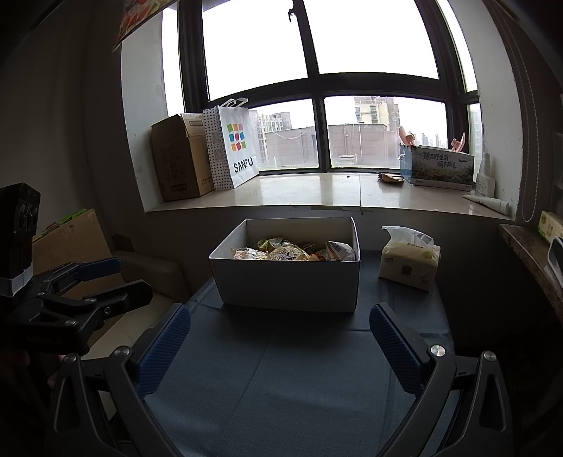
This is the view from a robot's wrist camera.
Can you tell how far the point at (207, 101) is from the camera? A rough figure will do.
about 43 inches
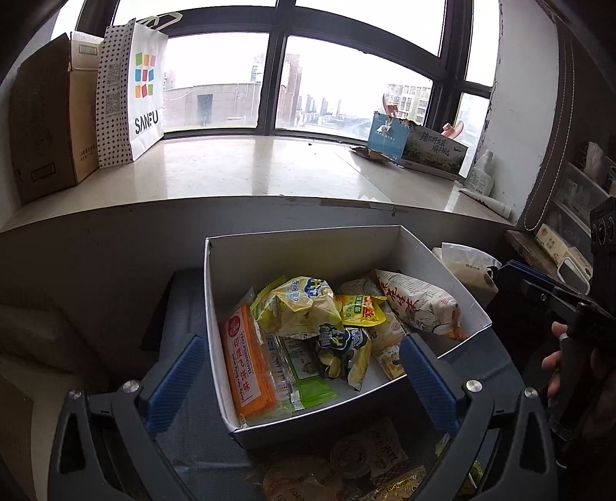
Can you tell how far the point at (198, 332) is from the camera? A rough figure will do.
about 11 inches
